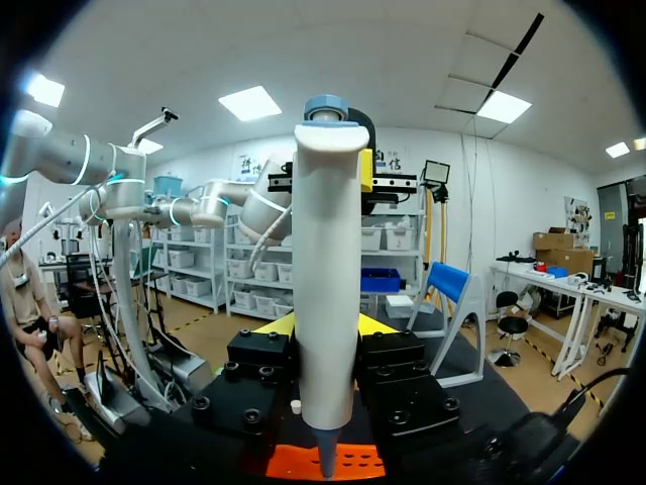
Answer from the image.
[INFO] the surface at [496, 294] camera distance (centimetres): 224
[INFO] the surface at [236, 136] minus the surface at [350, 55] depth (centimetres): 161
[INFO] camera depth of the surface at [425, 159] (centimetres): 254
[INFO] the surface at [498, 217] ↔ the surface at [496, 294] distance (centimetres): 110
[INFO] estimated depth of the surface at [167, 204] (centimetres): 77
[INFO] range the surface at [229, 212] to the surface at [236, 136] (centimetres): 137
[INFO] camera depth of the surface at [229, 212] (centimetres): 252
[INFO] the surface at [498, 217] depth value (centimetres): 233
